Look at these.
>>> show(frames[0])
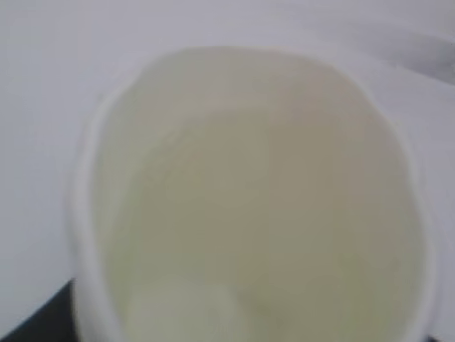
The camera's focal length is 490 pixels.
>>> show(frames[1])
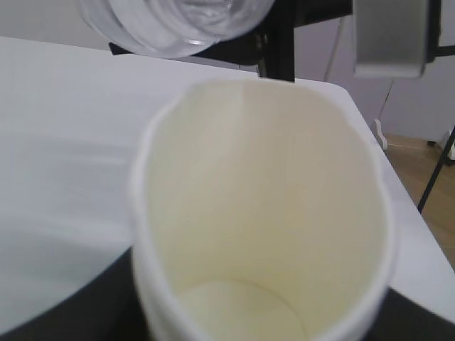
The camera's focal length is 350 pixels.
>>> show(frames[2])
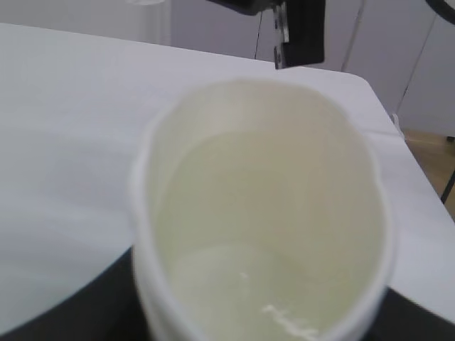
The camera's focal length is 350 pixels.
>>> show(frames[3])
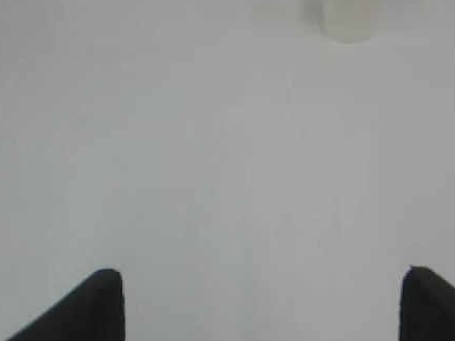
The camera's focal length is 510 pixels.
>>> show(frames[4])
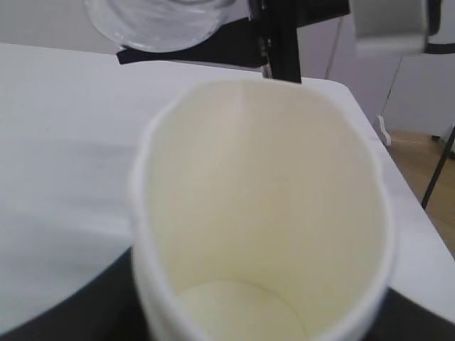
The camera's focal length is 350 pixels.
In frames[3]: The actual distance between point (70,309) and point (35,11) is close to 57.1 centimetres.
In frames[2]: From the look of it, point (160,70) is 42.1 centimetres from the camera.
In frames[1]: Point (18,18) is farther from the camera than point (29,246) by 39.0 centimetres.
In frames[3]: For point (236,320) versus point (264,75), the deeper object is point (264,75).
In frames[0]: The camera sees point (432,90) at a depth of 28.1 centimetres.
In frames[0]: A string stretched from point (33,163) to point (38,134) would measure 2.2 centimetres.
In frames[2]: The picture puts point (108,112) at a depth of 31.5 centimetres.
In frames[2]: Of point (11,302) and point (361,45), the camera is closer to point (11,302).
